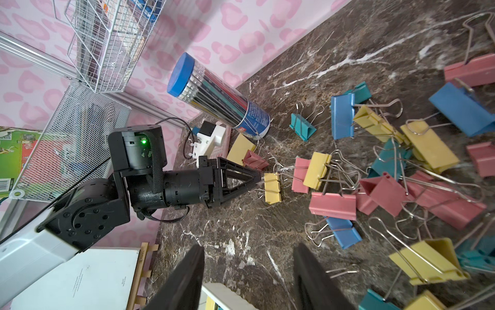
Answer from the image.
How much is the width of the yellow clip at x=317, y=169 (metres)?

0.026 metres

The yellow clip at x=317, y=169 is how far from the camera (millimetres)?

257 millimetres

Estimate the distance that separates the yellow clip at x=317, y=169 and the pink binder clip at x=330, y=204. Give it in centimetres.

5.7 centimetres

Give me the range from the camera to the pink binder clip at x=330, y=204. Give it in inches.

8.4 inches

